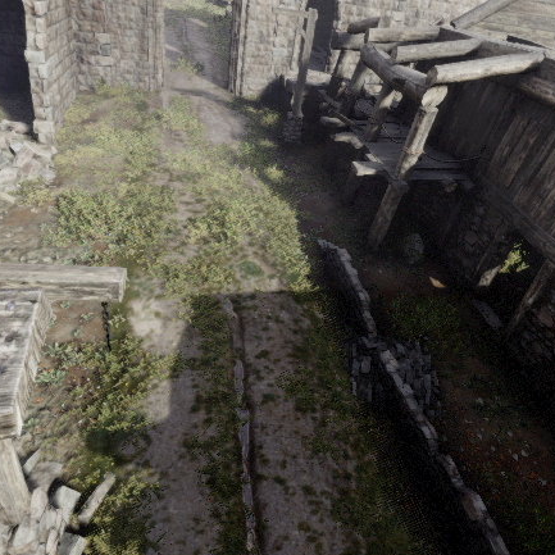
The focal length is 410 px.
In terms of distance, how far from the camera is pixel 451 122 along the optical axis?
37.4 ft

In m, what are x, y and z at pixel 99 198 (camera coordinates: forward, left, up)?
(10.69, 4.74, 2.15)

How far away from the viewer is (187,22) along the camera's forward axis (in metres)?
27.0

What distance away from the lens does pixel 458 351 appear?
924 centimetres

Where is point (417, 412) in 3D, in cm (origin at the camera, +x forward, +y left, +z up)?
(745, -243, -229)

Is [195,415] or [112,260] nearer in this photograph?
[195,415]

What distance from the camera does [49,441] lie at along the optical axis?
22.1ft

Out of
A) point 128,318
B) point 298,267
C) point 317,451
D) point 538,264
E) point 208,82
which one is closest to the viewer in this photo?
point 317,451

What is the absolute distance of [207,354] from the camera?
828 centimetres

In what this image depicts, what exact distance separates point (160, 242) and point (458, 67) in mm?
8036

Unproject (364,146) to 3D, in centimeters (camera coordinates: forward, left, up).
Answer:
(1162, -253, 384)

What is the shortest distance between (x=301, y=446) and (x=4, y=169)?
10.7 metres

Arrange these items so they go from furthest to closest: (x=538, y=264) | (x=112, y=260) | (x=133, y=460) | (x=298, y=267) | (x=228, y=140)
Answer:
(x=228, y=140) > (x=538, y=264) > (x=298, y=267) > (x=112, y=260) > (x=133, y=460)

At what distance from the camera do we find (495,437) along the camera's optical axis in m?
8.10

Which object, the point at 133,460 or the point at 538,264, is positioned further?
the point at 538,264

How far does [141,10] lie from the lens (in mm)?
15755

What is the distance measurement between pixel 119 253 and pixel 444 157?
913cm

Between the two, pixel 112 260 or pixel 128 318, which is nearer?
pixel 128 318

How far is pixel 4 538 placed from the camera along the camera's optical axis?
4835mm

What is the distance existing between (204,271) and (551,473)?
308 inches

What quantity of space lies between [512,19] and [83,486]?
16.4 m

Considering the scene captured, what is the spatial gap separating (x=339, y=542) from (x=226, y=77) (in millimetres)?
20125

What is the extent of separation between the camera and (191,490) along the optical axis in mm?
6499
